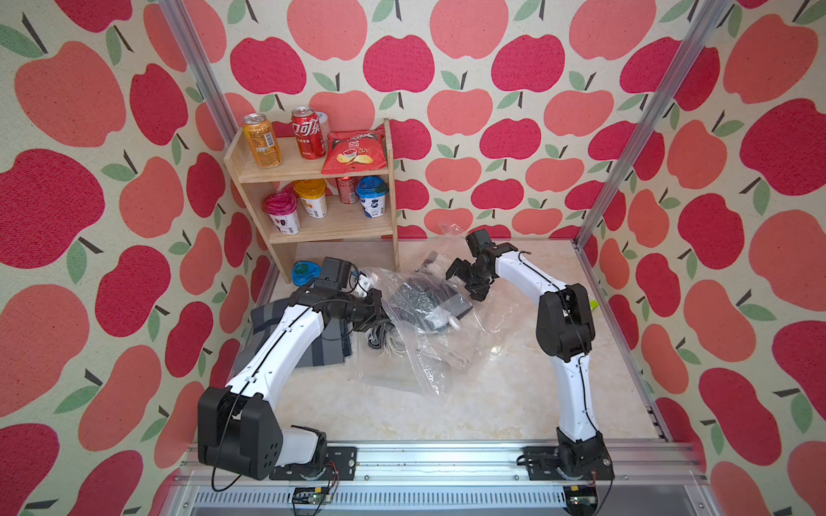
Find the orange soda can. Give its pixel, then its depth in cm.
(264, 146), 75.2 cm
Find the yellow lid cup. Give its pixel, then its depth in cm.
(311, 192), 92.7 cm
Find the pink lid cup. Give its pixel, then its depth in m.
(281, 206), 0.882 m
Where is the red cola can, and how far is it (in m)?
(306, 122), 0.751 m
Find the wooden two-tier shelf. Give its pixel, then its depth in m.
(293, 203), 0.896 m
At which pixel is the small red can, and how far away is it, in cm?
(346, 185), 98.1 cm
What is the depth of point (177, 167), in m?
0.723
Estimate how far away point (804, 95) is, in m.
0.545
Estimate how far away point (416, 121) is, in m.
0.931
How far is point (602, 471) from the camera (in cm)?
74.1
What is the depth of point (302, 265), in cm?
102.7
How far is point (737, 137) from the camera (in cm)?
65.5
